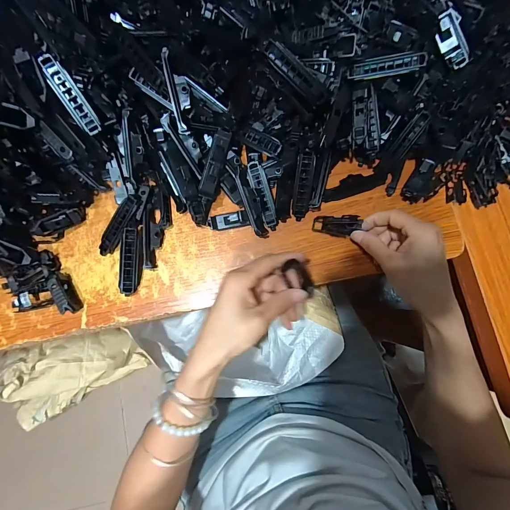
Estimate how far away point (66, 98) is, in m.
0.271
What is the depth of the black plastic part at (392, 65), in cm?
28.8
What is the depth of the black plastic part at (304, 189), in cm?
32.0
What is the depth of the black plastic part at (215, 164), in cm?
30.5
